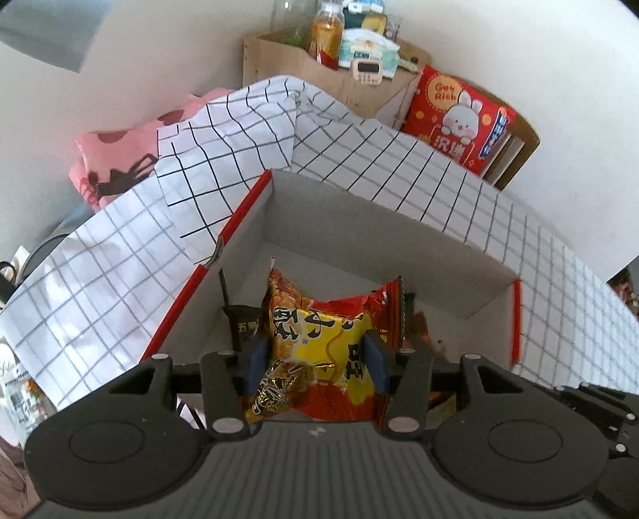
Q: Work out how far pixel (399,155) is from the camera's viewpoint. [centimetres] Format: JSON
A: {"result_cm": 42.7}
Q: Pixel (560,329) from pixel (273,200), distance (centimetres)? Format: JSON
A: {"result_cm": 41.0}
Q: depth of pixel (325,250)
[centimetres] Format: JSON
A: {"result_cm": 28.9}
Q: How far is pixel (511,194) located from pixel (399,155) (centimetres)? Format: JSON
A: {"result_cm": 70.4}
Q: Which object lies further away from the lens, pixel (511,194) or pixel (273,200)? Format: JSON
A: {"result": "pixel (511,194)"}
